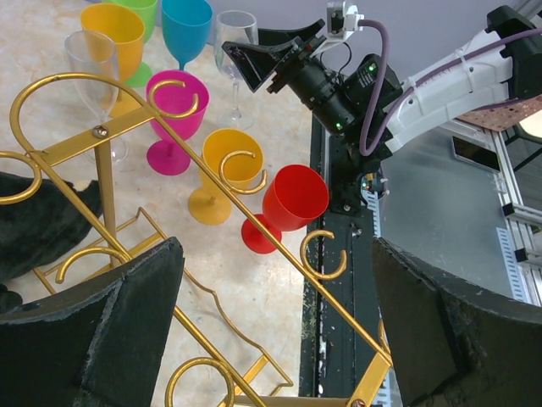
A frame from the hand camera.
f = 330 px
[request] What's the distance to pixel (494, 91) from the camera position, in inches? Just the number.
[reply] 18.0
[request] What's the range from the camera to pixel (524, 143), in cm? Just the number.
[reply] 226.9
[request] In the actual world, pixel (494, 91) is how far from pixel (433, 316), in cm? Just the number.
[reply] 48.8
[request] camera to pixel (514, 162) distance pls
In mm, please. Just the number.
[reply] 2294
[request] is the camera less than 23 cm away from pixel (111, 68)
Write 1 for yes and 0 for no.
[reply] 0
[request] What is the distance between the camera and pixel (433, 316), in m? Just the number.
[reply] 0.089
